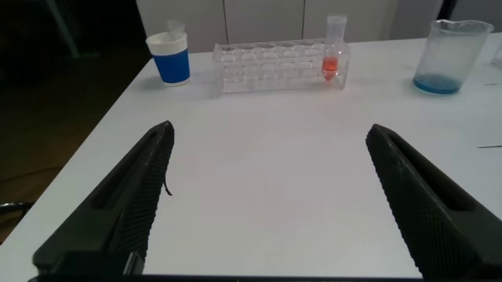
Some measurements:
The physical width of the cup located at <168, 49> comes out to 6.3 cm.
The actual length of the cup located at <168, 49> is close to 10.9 cm.
